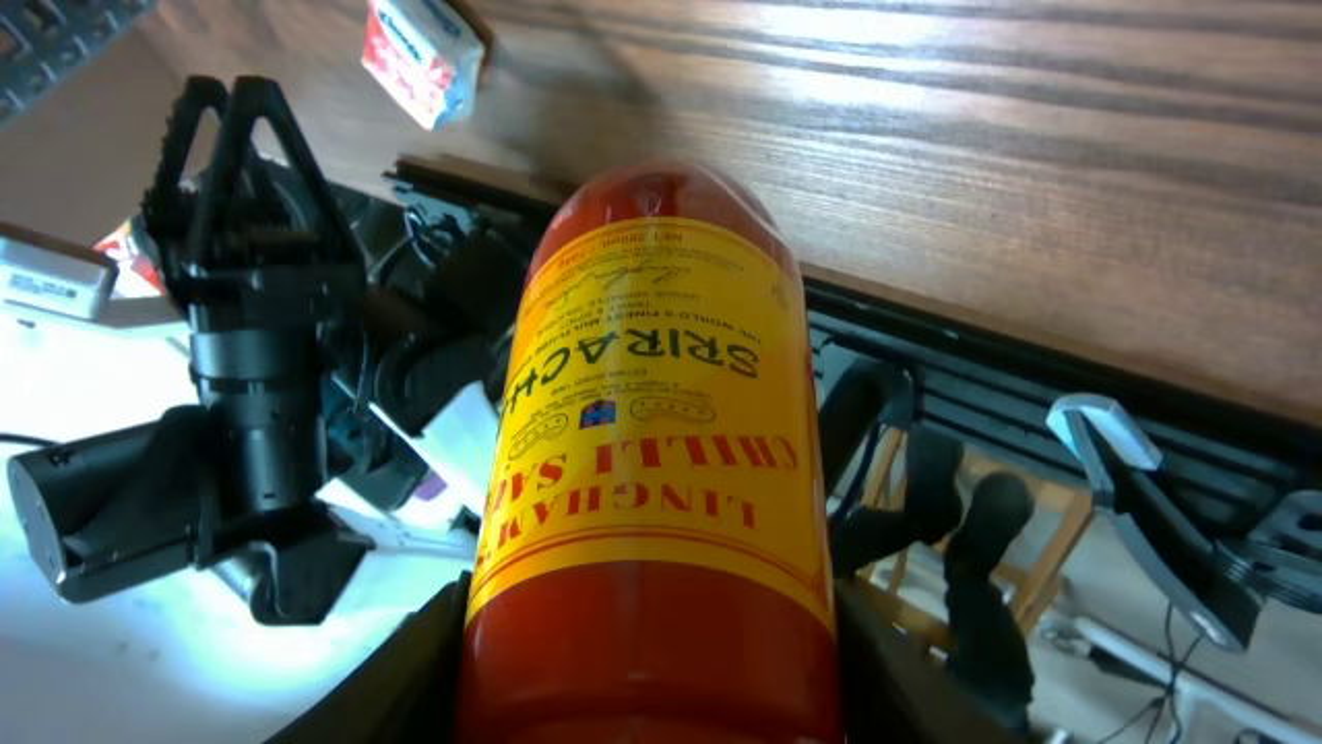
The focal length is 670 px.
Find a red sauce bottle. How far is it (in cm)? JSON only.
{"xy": [649, 633], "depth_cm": 6.9}
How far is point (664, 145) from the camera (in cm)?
32.1
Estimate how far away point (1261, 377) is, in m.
0.22
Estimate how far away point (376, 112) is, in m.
0.49
